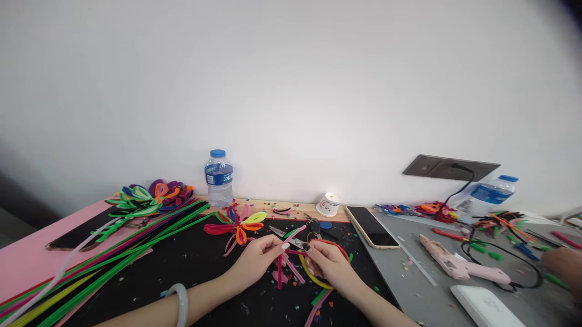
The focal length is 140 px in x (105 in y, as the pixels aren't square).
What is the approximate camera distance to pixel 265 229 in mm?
368

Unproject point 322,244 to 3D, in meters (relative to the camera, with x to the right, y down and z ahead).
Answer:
(0.062, 0.211, 0.280)

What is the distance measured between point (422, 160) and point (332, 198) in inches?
11.13

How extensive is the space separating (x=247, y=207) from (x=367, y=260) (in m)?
0.336

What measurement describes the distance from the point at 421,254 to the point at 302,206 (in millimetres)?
325

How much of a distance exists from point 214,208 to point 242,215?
9.4 cm

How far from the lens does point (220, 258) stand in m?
0.295

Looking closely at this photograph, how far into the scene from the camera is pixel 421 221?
46.6 cm

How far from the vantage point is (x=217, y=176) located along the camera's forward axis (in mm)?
343

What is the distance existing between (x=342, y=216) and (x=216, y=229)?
0.359 m

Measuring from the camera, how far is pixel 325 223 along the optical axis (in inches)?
15.75

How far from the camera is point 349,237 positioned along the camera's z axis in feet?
1.267

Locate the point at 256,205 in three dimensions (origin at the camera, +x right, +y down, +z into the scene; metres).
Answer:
(-0.108, 0.176, 0.454)

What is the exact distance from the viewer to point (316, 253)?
0.841ft

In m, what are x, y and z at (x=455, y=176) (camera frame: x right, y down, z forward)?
(0.505, 0.053, 0.441)

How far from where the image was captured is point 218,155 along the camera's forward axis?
0.329 m

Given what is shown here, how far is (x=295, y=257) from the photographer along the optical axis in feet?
1.026

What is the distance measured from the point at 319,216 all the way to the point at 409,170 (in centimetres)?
32.1
